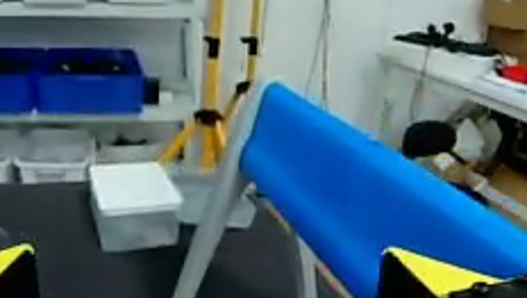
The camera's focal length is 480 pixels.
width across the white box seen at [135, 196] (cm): 11.0
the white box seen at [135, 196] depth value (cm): 59.1
